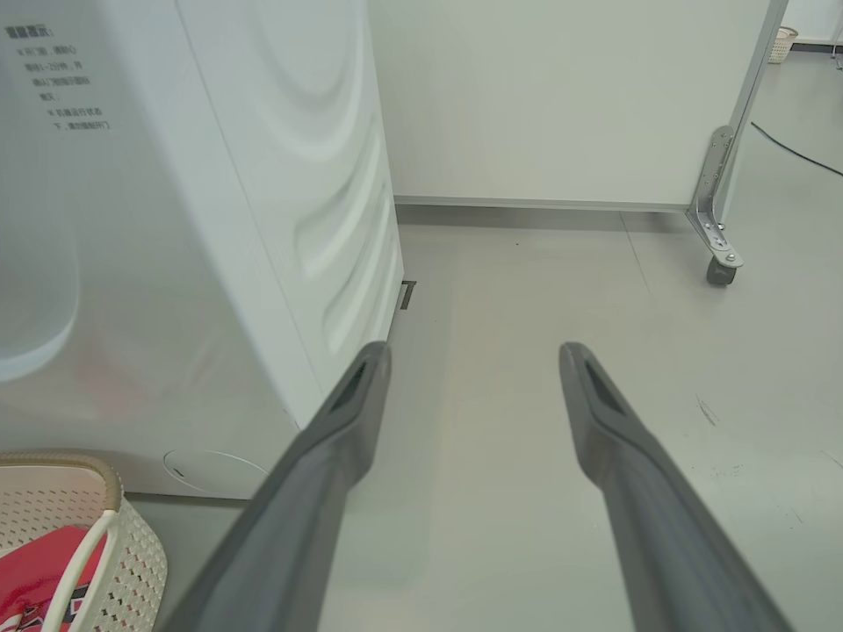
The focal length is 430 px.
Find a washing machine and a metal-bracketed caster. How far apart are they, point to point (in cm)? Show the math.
Washing machine: at (147, 290), depth ≈ 27.2 cm
Metal-bracketed caster: at (724, 264), depth ≈ 74.3 cm
Gap across the image ≈ 67.6 cm
Depth gap = 74.3 − 27.2 = 47.1 cm
Total distance = √(gap across the image² + depth gap²) = √(67.6² + 47.1²) = 82.4 cm
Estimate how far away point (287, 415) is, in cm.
36.3
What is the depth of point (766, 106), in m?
1.675
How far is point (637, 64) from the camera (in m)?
0.695
